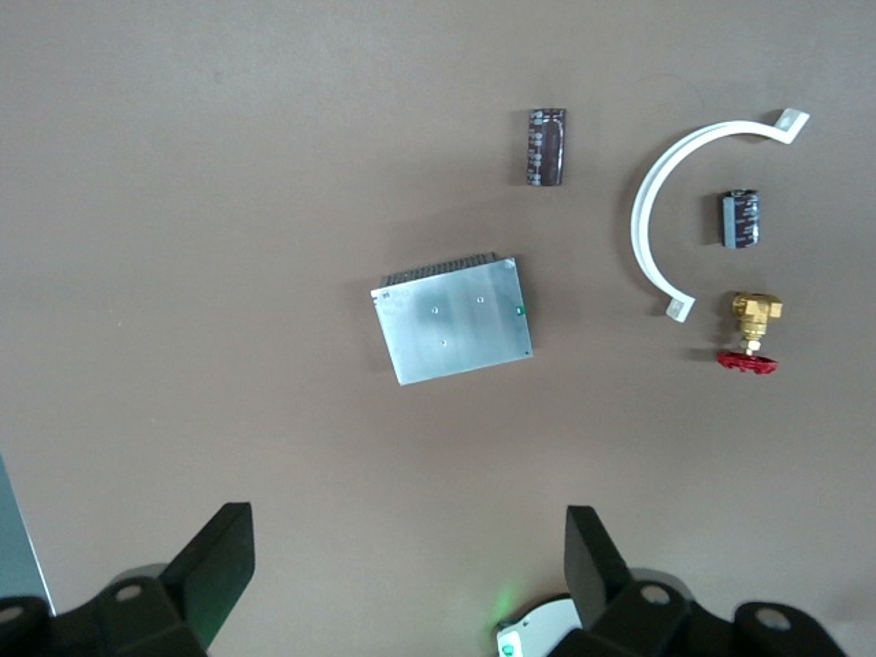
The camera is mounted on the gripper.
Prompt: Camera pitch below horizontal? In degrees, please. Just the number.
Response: 68

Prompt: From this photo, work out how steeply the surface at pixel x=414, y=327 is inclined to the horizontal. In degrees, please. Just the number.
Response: 0

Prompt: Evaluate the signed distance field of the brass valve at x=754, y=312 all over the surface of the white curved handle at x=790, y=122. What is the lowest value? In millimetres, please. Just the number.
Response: 49

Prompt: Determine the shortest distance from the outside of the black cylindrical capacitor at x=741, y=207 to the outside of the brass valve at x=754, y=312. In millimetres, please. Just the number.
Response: 55

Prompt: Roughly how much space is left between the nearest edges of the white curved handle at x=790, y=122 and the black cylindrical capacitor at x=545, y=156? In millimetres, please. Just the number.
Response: 71

